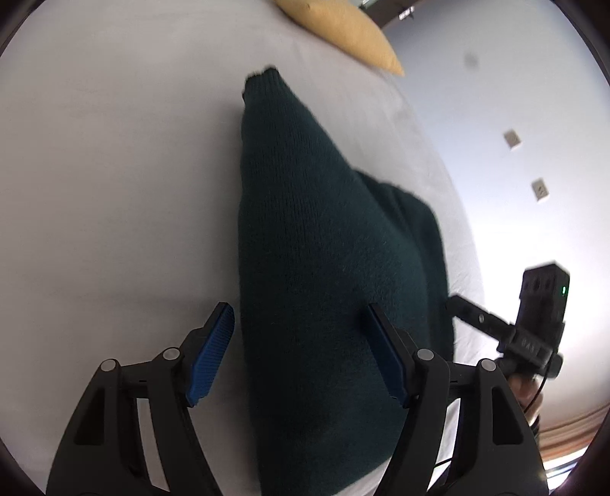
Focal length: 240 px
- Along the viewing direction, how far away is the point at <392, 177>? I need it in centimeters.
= 32.1
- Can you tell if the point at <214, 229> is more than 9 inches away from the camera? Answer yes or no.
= no
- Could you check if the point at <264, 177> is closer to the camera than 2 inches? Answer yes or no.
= no
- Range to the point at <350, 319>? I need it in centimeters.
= 12.2
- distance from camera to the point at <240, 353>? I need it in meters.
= 0.132
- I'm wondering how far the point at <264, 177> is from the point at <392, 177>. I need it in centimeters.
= 25.6
